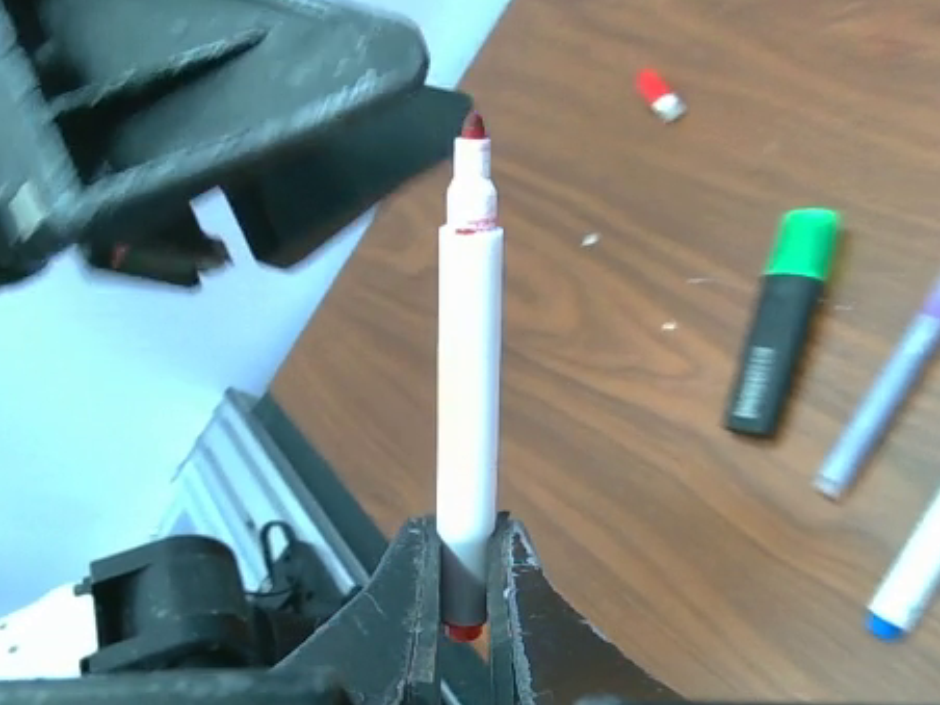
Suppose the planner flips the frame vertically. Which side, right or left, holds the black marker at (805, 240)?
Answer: Right.
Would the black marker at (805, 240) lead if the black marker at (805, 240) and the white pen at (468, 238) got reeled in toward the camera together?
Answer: No.
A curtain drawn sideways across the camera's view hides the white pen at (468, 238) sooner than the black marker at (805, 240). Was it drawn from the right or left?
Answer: Left.
